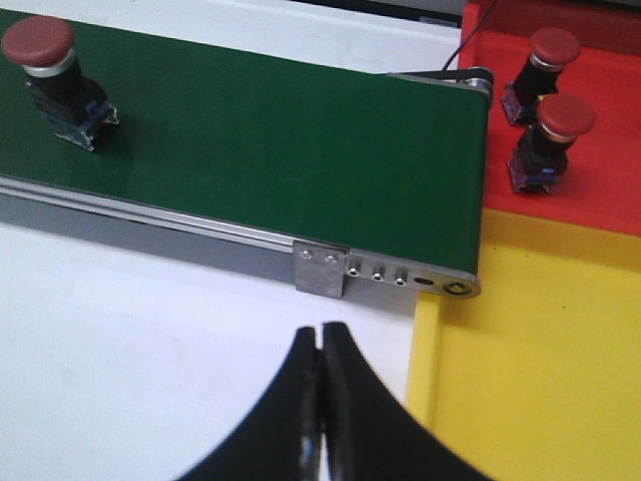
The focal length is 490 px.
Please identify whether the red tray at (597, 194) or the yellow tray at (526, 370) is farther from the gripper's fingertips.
The red tray.
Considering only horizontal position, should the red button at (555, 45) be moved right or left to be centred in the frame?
Left.
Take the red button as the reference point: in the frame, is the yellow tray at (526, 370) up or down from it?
Down.
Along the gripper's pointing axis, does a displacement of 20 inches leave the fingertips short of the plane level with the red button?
No.
